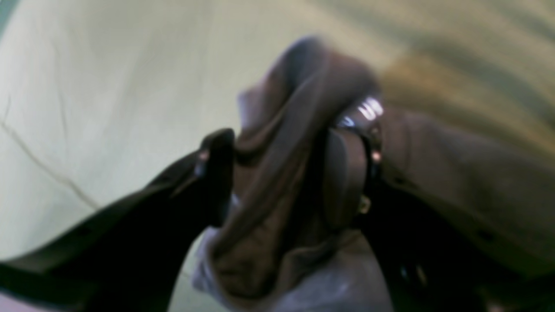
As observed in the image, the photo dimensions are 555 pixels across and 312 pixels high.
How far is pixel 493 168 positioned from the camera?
12.9 cm

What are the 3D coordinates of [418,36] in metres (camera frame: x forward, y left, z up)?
(0.154, -0.090, 0.081)

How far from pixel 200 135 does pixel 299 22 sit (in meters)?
0.111

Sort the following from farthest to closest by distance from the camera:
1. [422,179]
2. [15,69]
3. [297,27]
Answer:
1. [15,69]
2. [297,27]
3. [422,179]

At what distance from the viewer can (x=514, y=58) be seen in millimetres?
143

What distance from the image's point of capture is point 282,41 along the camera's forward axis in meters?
0.170

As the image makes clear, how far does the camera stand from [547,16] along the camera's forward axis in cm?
13.9

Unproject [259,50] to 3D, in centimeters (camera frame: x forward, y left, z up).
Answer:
(17.3, 1.6, 8.0)

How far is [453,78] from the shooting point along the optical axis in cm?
15.0

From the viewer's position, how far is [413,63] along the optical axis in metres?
0.154

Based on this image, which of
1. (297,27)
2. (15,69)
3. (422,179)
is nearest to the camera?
(422,179)

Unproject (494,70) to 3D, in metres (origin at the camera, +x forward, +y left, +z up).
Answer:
(0.146, -0.134, 0.056)

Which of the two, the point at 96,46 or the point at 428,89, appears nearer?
the point at 428,89

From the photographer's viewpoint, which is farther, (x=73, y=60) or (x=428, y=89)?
(x=73, y=60)

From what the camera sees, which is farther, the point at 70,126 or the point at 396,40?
the point at 70,126

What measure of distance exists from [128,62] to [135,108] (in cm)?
3.9

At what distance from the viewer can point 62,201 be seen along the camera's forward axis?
0.207 m

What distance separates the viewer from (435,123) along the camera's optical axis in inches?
5.61

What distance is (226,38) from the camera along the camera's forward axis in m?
0.178

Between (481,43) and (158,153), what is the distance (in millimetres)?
239

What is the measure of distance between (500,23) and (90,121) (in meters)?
0.310

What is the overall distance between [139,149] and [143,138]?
0.41 inches

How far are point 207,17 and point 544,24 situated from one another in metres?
0.224
